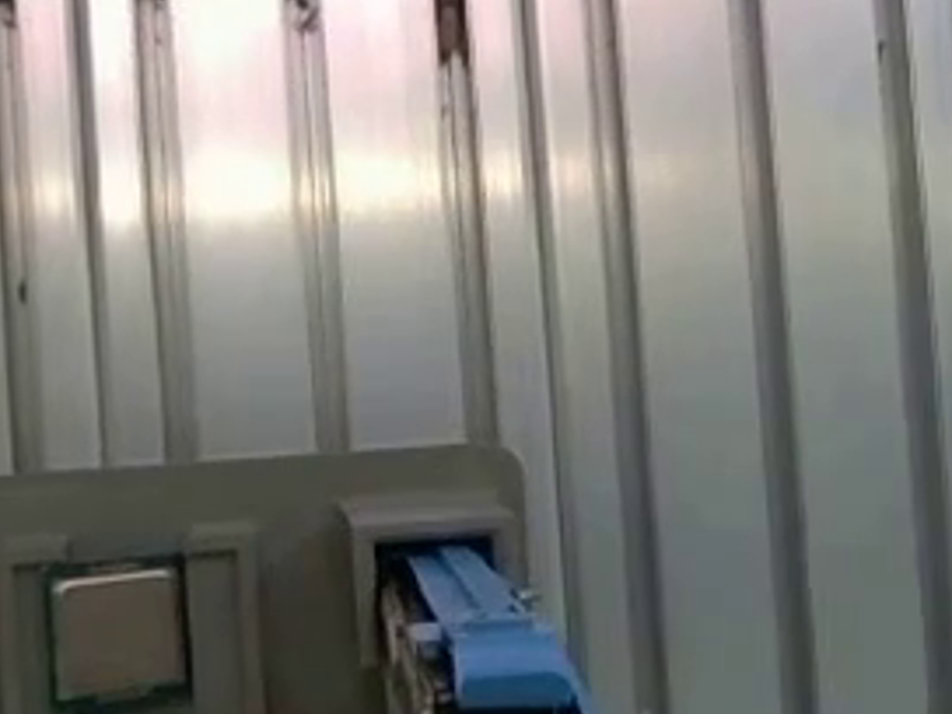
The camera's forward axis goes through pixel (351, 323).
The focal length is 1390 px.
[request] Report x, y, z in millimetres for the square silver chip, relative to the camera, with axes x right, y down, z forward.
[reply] (-60, 78, 347)
